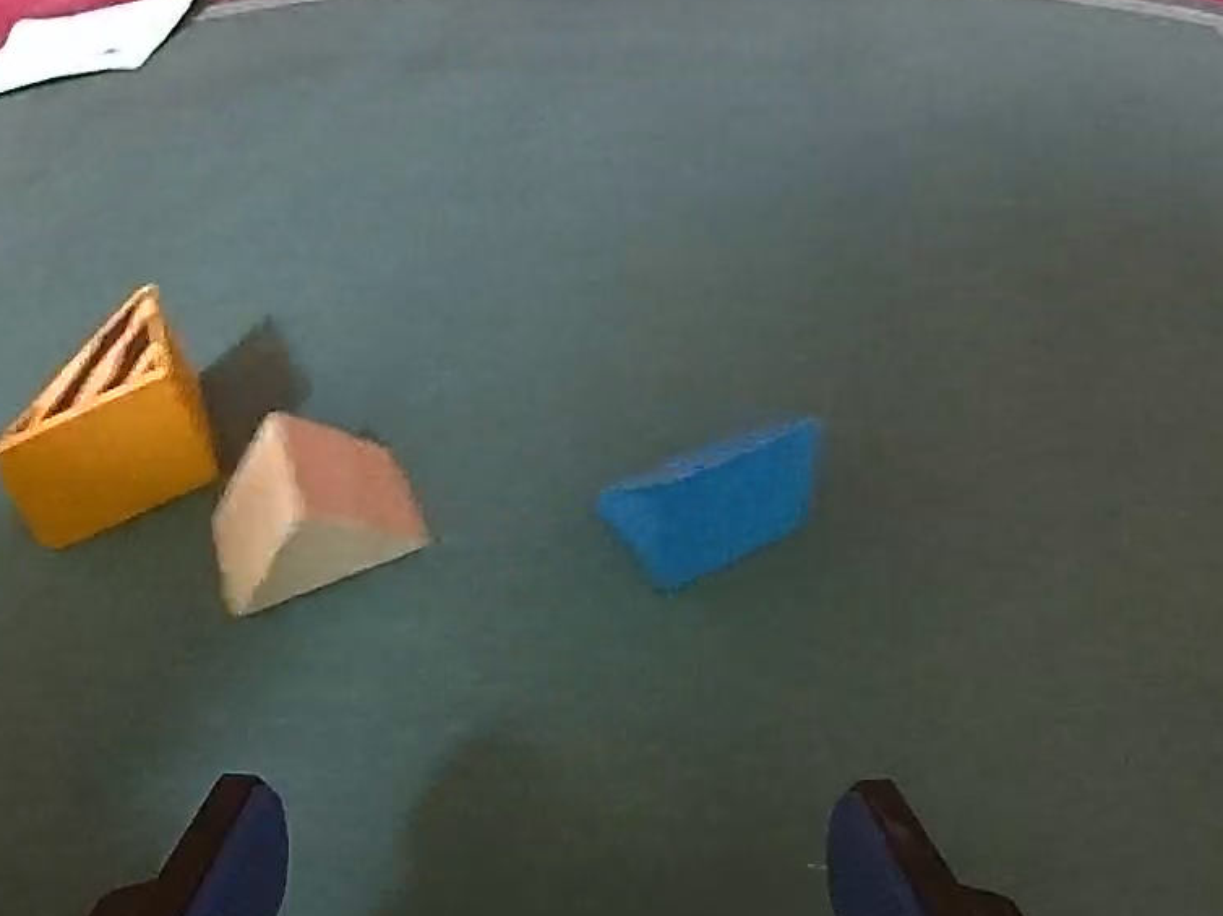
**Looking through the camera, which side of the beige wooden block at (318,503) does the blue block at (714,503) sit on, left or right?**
Right

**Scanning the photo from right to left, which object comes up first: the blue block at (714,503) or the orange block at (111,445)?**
The blue block

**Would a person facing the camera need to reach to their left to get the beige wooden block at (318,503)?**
No

